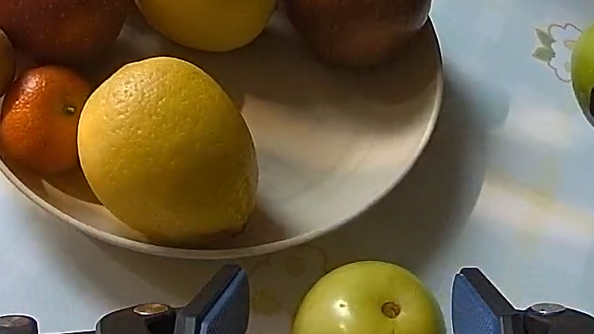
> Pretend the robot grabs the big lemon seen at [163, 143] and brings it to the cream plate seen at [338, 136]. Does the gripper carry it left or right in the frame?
right
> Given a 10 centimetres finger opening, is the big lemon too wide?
no
